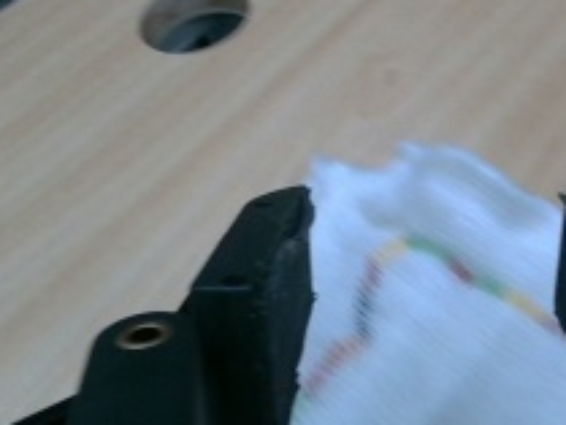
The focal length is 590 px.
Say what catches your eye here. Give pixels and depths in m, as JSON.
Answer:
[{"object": "cloth", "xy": [461, 383], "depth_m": 0.156}]

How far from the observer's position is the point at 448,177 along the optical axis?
19.8cm

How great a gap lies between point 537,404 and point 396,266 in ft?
0.195

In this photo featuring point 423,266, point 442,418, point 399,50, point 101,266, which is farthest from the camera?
point 399,50

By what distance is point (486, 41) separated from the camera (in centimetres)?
23.2

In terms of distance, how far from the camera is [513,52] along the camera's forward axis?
22.6 cm

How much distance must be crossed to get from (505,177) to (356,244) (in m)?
0.057

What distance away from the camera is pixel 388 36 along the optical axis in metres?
0.246

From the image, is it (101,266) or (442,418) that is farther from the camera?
(101,266)

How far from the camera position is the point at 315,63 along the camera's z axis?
245 mm

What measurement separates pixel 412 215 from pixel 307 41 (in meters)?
0.100

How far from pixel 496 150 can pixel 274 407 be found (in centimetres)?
15.0

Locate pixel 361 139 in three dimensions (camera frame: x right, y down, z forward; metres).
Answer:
(0.029, -0.027, 0.216)

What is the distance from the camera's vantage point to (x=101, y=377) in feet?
0.235

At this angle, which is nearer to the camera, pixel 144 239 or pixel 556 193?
pixel 556 193

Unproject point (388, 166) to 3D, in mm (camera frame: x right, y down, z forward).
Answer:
(38, -16, 206)

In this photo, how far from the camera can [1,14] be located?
30.5cm

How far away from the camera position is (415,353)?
165 mm
